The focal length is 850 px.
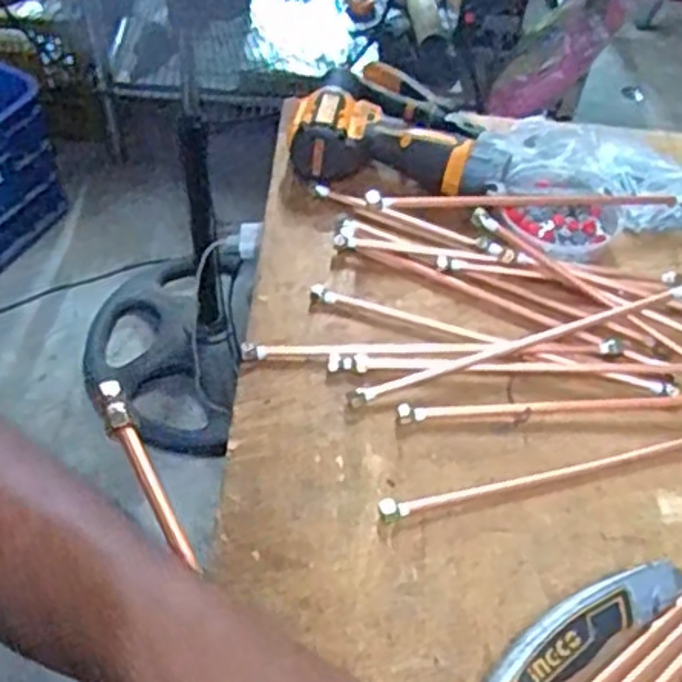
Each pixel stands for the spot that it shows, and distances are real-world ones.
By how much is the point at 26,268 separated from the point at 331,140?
1.20 metres

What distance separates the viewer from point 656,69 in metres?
2.24

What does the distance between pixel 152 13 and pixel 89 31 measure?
5.66 inches

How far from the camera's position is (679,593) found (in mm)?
570

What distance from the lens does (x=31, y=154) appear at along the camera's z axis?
171.6 cm

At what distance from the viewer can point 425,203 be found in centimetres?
74.5

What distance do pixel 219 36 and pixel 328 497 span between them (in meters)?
1.60

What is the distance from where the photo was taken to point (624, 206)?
30.73 inches

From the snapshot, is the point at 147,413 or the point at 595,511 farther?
the point at 147,413

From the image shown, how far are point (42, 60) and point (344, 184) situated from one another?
1276mm

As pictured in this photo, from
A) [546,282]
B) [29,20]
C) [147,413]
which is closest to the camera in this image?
[546,282]

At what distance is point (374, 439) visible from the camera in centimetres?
64.4

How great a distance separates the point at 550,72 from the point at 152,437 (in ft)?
3.50

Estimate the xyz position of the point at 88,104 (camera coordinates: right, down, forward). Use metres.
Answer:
(-0.558, -0.520, 1.900)

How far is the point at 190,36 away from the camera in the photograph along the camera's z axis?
74.97 inches

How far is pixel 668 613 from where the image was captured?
56.1cm

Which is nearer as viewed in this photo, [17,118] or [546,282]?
[546,282]

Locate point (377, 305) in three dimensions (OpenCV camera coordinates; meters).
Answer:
(0.031, -0.030, 0.724)

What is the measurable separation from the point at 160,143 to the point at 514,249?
1368 millimetres

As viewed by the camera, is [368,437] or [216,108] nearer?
[368,437]

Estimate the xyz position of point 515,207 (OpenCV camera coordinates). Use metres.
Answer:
(0.159, -0.121, 0.774)

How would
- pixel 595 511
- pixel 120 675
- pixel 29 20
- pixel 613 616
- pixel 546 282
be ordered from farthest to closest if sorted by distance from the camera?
pixel 29 20 > pixel 546 282 > pixel 595 511 > pixel 613 616 > pixel 120 675

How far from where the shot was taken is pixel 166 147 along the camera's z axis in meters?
1.92
